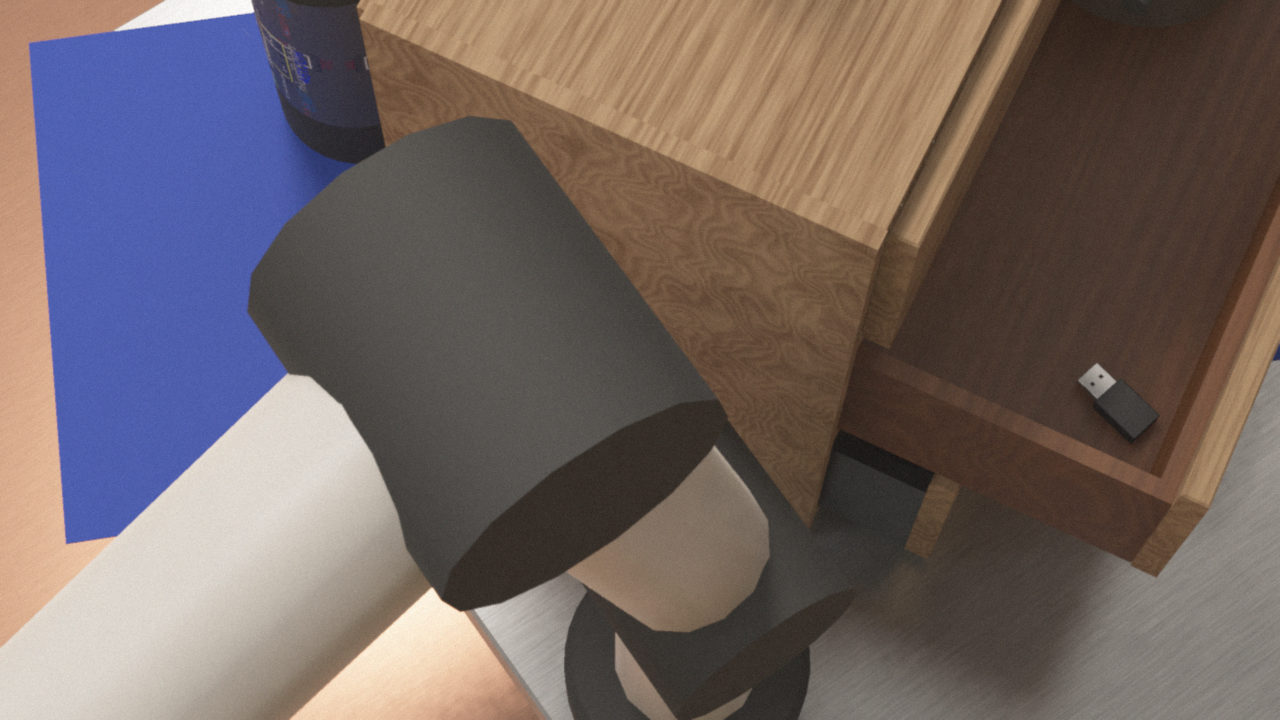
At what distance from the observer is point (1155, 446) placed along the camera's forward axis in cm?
98.5

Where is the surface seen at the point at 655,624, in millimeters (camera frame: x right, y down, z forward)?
(6, 97, 837)

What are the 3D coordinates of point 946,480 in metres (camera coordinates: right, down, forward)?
(0.133, 0.052, 0.993)

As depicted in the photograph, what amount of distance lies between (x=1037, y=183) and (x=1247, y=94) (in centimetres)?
10.9

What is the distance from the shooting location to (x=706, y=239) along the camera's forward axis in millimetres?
845

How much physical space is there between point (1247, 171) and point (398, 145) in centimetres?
58.3

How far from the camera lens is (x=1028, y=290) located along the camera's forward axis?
101.2 centimetres

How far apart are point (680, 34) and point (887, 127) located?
81 millimetres

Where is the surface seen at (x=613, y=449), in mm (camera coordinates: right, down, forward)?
(-6, 21, 541)

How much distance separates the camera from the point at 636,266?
899 mm

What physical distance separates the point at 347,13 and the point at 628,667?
0.317m

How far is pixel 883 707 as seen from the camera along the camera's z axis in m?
1.063

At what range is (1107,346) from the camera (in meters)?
1.002

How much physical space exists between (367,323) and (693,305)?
369mm

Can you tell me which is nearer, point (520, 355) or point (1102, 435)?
point (520, 355)

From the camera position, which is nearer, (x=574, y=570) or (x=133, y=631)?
(x=133, y=631)

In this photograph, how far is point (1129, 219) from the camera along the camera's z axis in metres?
1.025

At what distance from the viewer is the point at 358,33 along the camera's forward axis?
41.13 inches

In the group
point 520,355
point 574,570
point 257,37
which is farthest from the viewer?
point 257,37

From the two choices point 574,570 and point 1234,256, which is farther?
point 1234,256

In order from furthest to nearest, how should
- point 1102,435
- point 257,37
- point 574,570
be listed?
1. point 257,37
2. point 1102,435
3. point 574,570

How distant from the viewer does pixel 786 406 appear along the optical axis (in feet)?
3.133

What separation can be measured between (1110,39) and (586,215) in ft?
1.030
